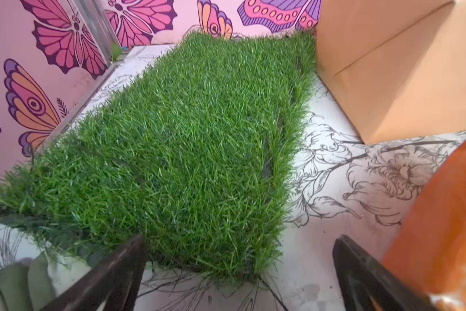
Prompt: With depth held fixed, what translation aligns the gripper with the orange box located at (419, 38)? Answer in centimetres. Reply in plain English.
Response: 12.7 centimeters to the right and 8.5 centimeters up in the tool frame.

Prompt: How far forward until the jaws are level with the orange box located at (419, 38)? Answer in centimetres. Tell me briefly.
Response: Roughly 8.8 centimeters.

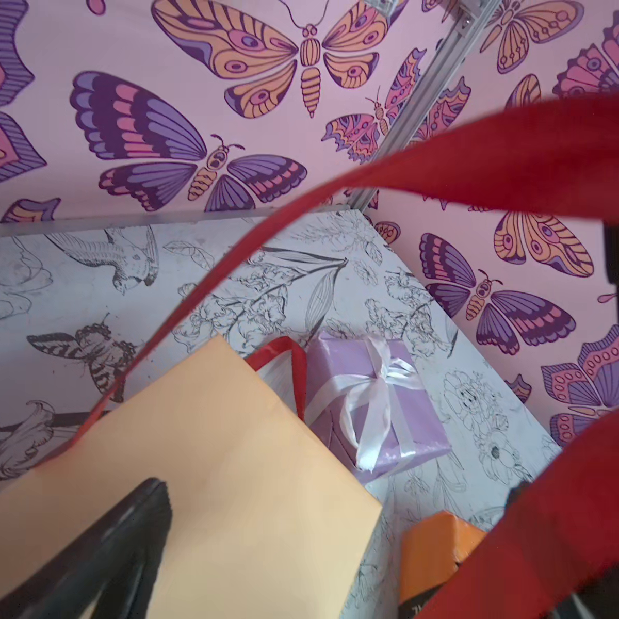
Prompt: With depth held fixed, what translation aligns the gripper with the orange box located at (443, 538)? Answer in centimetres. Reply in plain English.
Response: 9.5 centimeters to the right and 23.3 centimeters down in the tool frame.

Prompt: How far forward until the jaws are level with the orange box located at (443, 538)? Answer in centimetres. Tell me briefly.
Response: Roughly 12.9 centimeters.

